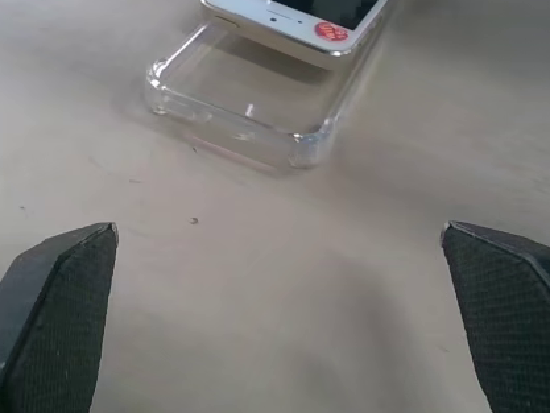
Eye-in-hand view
Query: For my depth test, please say which of the surface at (x=340, y=132) and the surface at (x=27, y=335) is the farther object.
Result: the surface at (x=340, y=132)
Query: Which is nearer to us in this shot, the surface at (x=301, y=91) or the surface at (x=253, y=165)?
Result: the surface at (x=253, y=165)
Query: Would the surface at (x=133, y=182) be farther from the viewpoint than the surface at (x=191, y=41)? Reply YES or NO.
Result: NO
Query: Give me the direct distance from the surface at (x=253, y=165) to the surface at (x=27, y=335).
Result: 9.3 centimeters
Query: Estimate the camera's range to the surface at (x=342, y=161).
Result: 15.2 centimeters
